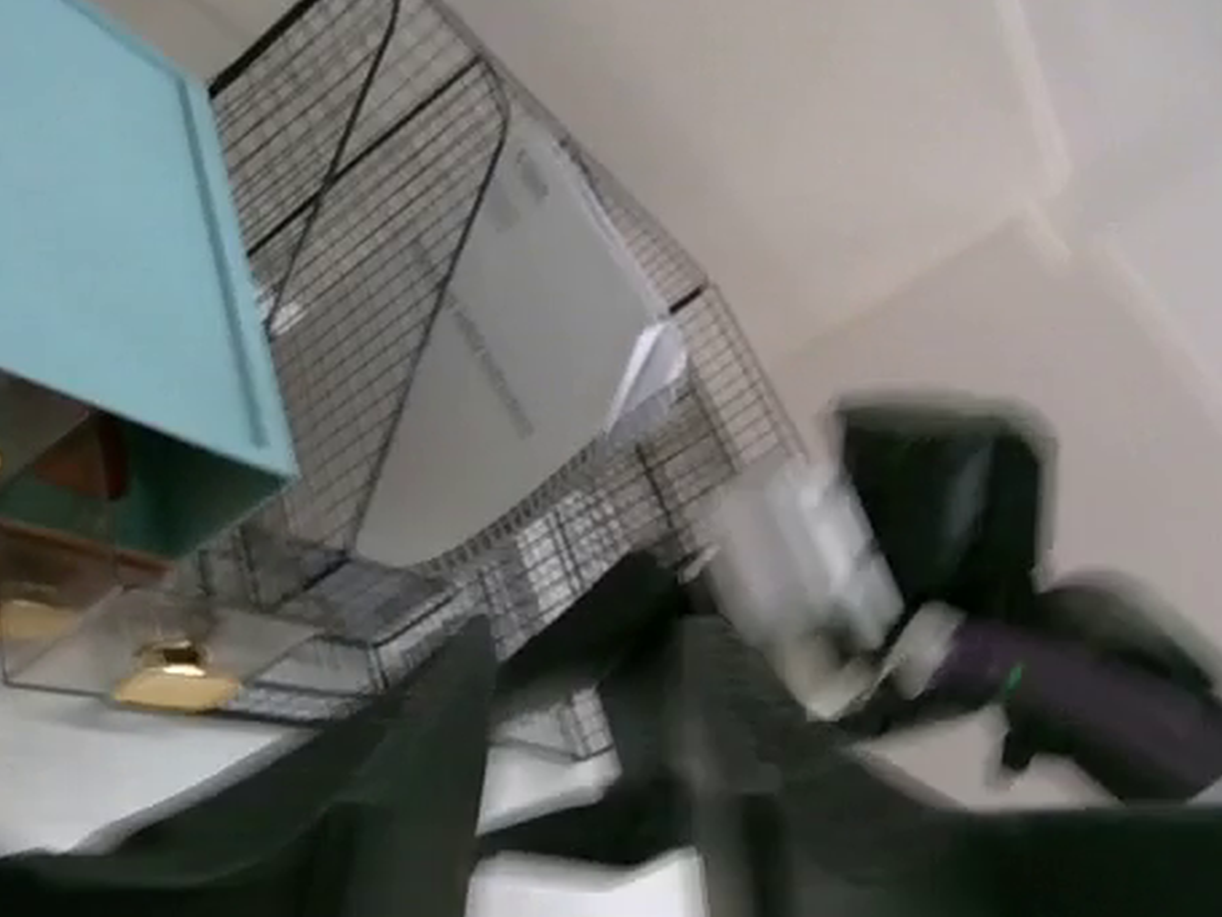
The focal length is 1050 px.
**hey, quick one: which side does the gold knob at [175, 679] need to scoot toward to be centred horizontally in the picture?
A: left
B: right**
B

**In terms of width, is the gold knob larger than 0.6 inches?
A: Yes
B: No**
A

